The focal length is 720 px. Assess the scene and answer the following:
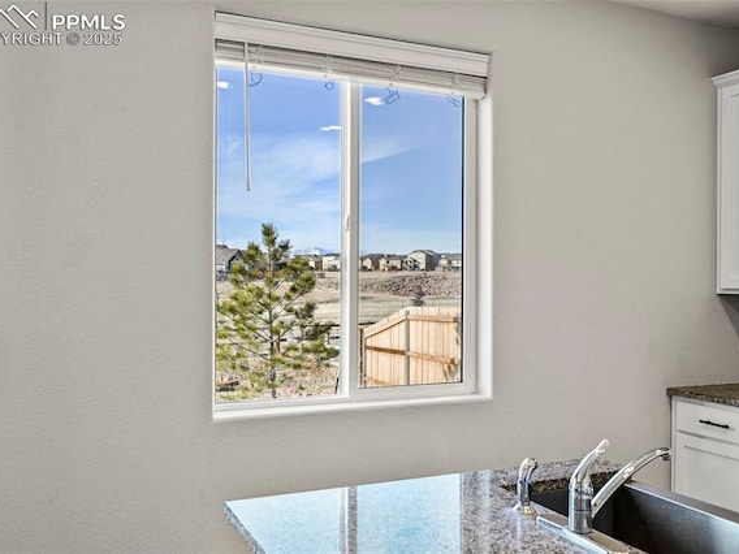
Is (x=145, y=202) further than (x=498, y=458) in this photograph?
No

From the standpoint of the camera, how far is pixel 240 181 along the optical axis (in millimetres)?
2670

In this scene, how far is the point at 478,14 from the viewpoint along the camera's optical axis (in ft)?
9.58

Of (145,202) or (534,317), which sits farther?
(534,317)

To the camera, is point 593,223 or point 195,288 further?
point 593,223

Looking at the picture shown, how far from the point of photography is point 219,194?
2640 millimetres

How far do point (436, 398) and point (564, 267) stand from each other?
0.81 m

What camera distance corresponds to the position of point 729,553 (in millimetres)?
1481

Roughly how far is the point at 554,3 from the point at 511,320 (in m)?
1.39

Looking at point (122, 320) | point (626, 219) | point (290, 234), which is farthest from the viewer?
point (626, 219)

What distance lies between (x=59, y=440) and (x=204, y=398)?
0.47 metres

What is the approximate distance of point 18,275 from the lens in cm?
220

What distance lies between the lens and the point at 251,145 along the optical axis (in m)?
2.69

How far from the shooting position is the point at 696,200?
11.3 feet

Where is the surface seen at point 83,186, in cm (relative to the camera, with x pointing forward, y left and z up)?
(229, 91, 29)

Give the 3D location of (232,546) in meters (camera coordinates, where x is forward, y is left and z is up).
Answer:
(2.47, 0.47, -0.93)

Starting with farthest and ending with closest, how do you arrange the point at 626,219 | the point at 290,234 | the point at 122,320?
1. the point at 626,219
2. the point at 290,234
3. the point at 122,320

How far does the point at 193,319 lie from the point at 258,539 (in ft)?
3.84

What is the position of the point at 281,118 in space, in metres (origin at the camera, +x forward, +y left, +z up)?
(2.74, 0.34, 0.60)

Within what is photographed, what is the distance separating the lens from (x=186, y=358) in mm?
2428

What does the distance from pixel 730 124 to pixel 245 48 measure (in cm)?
233

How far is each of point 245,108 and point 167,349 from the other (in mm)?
920

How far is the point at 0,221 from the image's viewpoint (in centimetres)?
218
